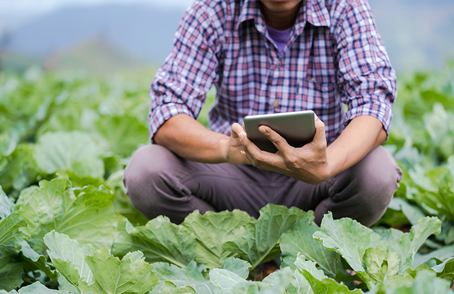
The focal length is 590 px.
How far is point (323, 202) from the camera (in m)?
1.65
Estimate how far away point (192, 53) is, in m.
1.66
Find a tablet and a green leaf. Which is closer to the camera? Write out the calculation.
Tablet: at (282, 126), depth ≈ 135.1 cm
Green leaf: at (68, 212), depth ≈ 150.6 cm
Compare the depths: 135.1 < 150.6
Closer: tablet
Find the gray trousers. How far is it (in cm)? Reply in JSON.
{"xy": [255, 187], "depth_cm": 171.3}
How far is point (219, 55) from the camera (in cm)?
170.2
